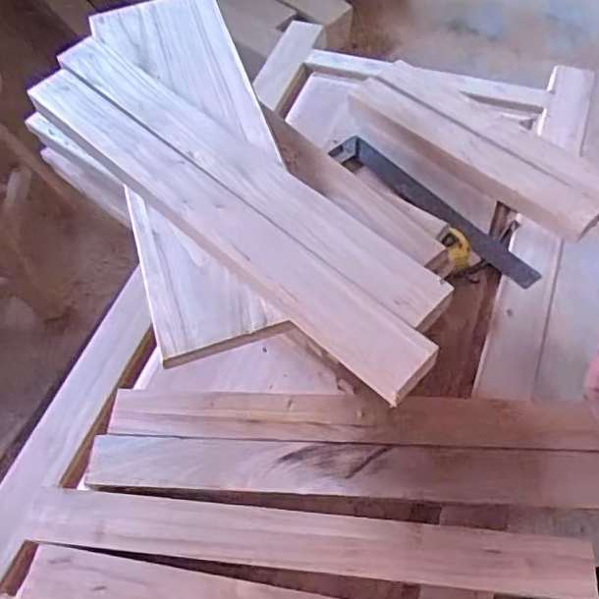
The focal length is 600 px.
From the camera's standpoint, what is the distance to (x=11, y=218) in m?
1.267

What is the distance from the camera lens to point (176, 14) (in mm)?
686

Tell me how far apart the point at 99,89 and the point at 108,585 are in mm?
458

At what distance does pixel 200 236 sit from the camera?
1.649ft

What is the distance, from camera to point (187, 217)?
50.7cm

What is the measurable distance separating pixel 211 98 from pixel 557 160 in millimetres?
421

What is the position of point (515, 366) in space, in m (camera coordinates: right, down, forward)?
(0.225, 0.070, 0.633)

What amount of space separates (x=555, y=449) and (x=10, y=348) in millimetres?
1131

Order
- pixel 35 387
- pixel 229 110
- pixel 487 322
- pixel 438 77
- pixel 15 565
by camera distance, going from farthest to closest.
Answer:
pixel 35 387 > pixel 438 77 > pixel 487 322 > pixel 229 110 > pixel 15 565

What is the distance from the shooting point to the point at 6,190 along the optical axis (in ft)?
4.298

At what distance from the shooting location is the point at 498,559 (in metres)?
0.494

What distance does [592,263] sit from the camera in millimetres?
1401

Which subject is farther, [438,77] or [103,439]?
[438,77]

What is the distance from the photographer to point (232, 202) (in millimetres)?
508

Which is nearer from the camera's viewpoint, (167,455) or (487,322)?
(167,455)

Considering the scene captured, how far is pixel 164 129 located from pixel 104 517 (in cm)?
35.3

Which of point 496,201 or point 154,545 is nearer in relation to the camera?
point 154,545

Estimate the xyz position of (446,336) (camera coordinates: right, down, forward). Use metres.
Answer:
(0.158, 0.040, 0.652)

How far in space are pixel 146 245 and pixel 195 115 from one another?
13.9 centimetres

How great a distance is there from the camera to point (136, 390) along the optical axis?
59.5 cm

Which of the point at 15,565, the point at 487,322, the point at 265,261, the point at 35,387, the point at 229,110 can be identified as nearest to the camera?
the point at 265,261

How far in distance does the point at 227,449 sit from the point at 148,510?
3.36 inches

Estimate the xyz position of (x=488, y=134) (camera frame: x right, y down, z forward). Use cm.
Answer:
(23.3, -20.4, 74.5)
